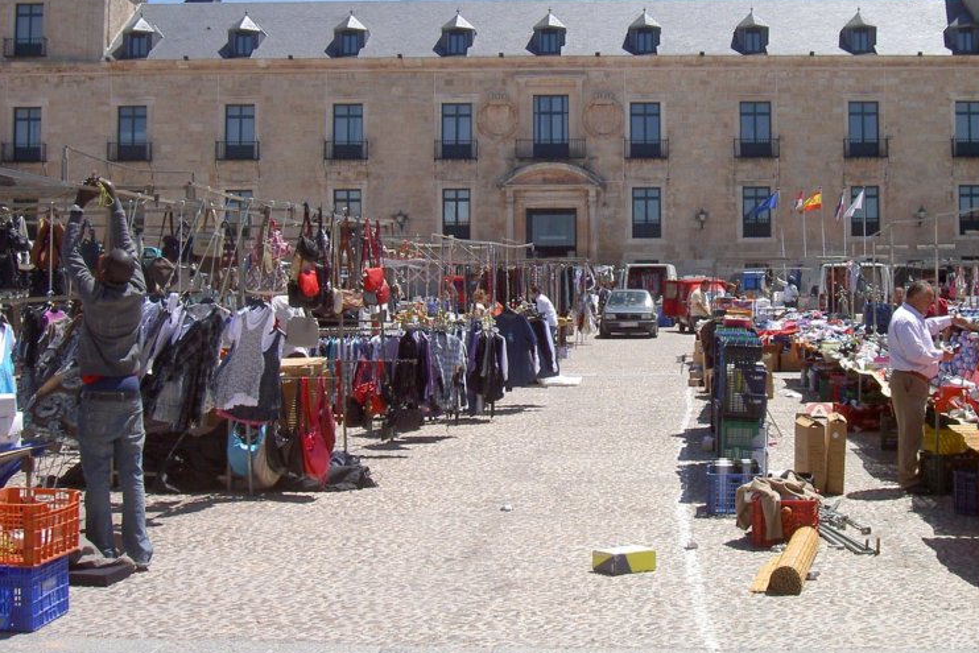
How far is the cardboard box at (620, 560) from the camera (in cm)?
677.0
